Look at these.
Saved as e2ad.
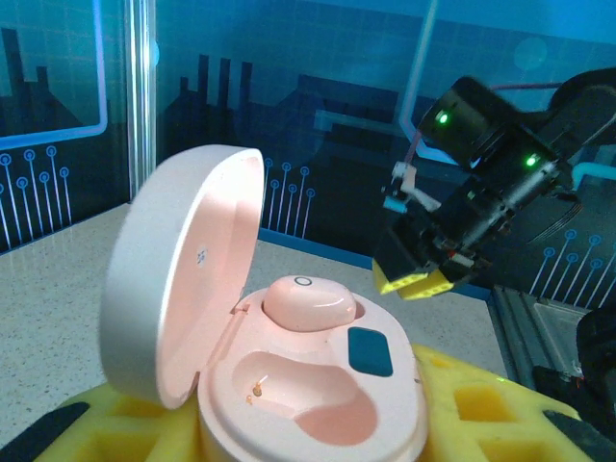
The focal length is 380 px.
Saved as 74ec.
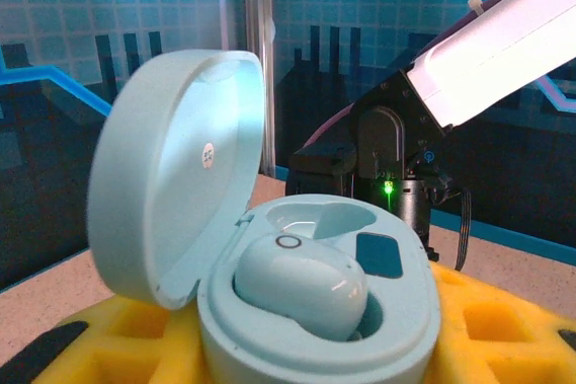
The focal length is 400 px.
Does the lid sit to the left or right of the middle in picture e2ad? left
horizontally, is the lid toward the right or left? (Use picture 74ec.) left
